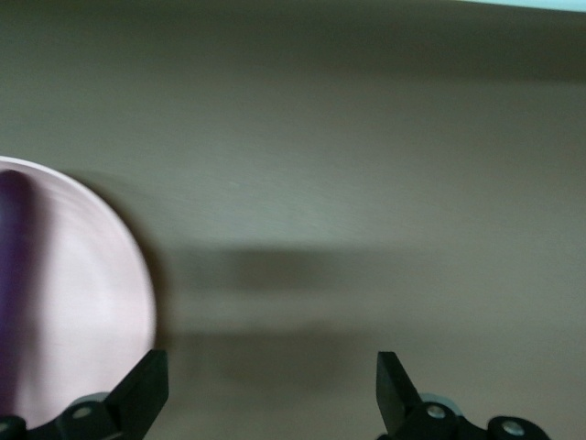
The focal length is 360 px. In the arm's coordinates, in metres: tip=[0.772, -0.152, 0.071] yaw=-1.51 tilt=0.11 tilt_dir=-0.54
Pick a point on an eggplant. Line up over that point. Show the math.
Eggplant: at (14, 275)
Where the gripper would land: (274, 316)
Gap right in the image ≈ -0.158 m
Gap up in the image ≈ 0.034 m
Image right, in the arm's axes = (cos(yaw), sin(yaw)) = (cos(-1.51), sin(-1.51)) = (0.061, -0.998)
Image up, in the arm's axes = (-sin(yaw), cos(yaw)) = (0.998, 0.061)
Move = gap right × image right + gap up × image up = -0.158 × (0.061, -0.998) + 0.034 × (0.998, 0.061) = (0.024, 0.160) m
Target = tip + move = (0.772, -0.152) + (0.024, 0.160) = (0.796, 0.008) m
Length of the move = √(0.024² + 0.160²) = 0.162 m
Lined up before moving (within 0.02 m)? 0.162 ≥ 0.02, so no
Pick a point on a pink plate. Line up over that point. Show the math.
Pink plate: at (88, 302)
Where the gripper would land: (274, 316)
Gap right in the image ≈ -0.119 m
Gap up in the image ≈ 0.013 m
Image right, in the arm's axes = (cos(yaw), sin(yaw)) = (cos(-1.51), sin(-1.51)) = (0.061, -0.998)
Image up, in the arm's axes = (-sin(yaw), cos(yaw)) = (0.998, 0.061)
Move = gap right × image right + gap up × image up = -0.119 × (0.061, -0.998) + 0.013 × (0.998, 0.061) = (0.006, 0.120) m
Target = tip + move = (0.772, -0.152) + (0.006, 0.120) = (0.778, -0.032) m
Length of the move = √(0.006² + 0.120²) = 0.120 m
Lined up before moving (within 0.02 m)? 0.120 ≥ 0.02, so no
